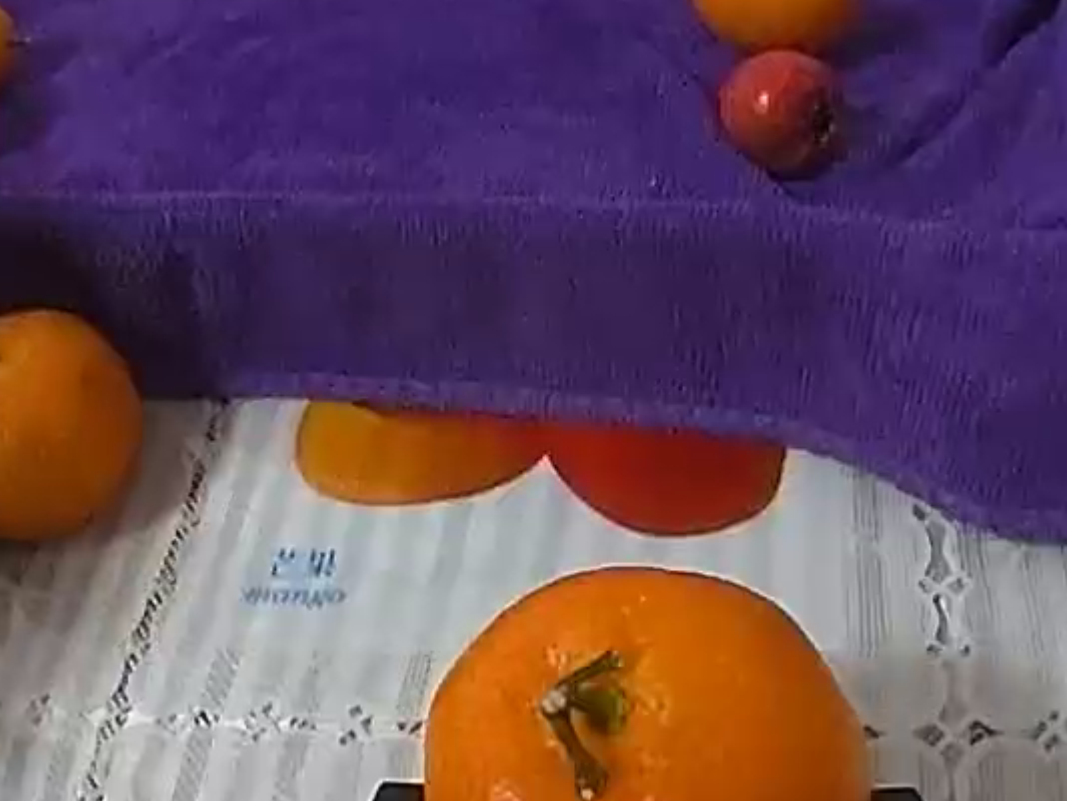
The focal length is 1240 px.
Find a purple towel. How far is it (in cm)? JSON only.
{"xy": [349, 107], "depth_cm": 26.0}
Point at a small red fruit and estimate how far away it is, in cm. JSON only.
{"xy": [783, 107], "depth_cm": 21.7}
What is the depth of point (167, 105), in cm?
27.4
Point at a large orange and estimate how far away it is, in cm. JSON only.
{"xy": [639, 749], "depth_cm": 10.0}
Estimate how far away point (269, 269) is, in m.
0.192
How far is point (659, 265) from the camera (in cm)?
17.8
